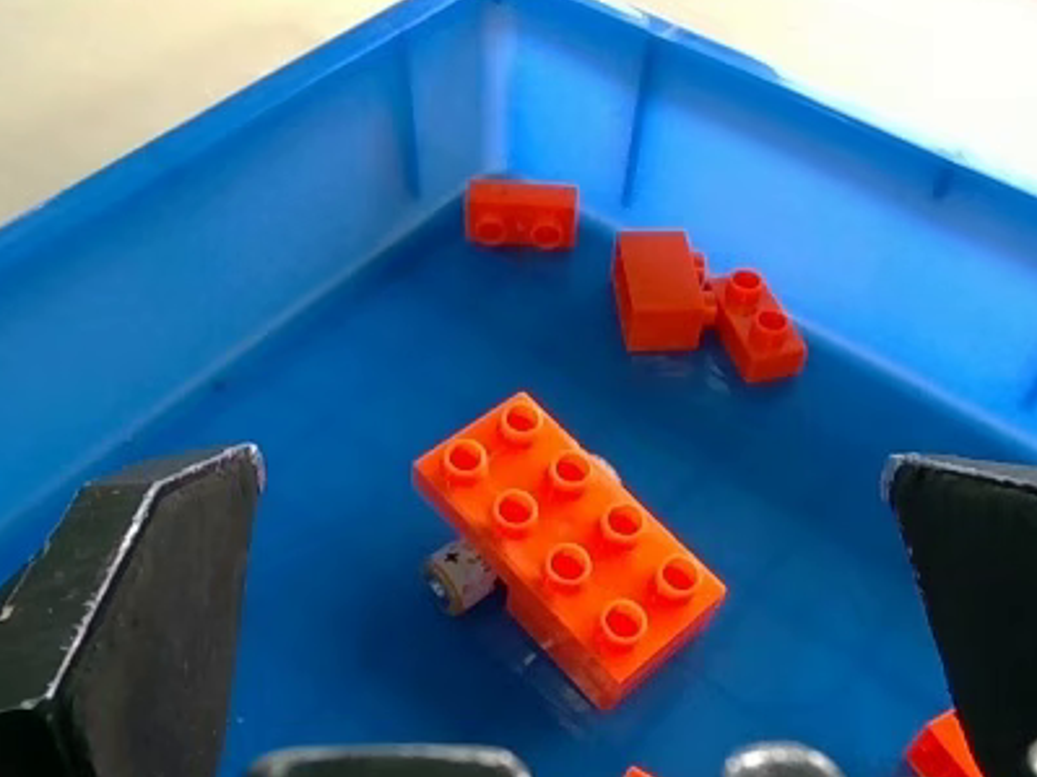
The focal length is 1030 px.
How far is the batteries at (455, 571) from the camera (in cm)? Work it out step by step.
Real span ~ 1.3 cm
Edge pixels: (440, 551), (477, 601)
Span in pixels = sqrt((477 - 440)**2 + (601 - 551)**2) = 62 px
Distance from the camera = focal length * real span / span in pixels = 1030 * 1.3 / 62 = 21.6 cm
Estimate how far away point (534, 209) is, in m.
0.278
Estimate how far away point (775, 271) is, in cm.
26.5
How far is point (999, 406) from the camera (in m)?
0.248
